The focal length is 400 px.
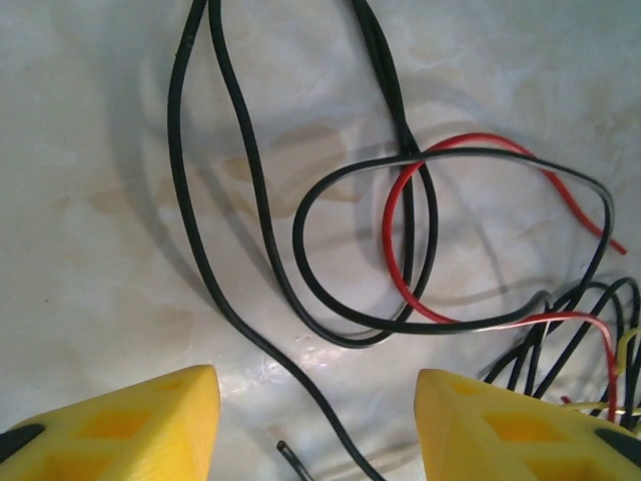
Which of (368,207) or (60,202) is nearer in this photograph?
(60,202)

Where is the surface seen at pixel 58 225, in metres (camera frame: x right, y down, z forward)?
(-0.065, -0.005, 0.099)

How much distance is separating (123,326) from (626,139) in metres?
0.232

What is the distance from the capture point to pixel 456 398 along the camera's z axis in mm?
75

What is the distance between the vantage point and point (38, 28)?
3.62 inches

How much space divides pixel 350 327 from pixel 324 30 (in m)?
0.097

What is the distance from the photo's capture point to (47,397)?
10.3cm

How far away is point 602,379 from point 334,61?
214mm

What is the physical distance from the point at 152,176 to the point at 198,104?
24 millimetres

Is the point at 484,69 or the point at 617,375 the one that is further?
the point at 617,375

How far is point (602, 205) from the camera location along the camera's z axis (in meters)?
0.189

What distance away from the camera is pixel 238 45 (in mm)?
111

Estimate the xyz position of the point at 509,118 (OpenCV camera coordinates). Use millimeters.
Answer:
(78, -50, 156)

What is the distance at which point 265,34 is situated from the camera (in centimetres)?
11.3

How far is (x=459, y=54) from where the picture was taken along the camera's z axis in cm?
14.2

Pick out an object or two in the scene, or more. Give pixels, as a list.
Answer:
- black cable [271, 253]

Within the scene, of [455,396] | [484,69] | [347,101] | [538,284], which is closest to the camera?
[455,396]

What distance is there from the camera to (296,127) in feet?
0.397
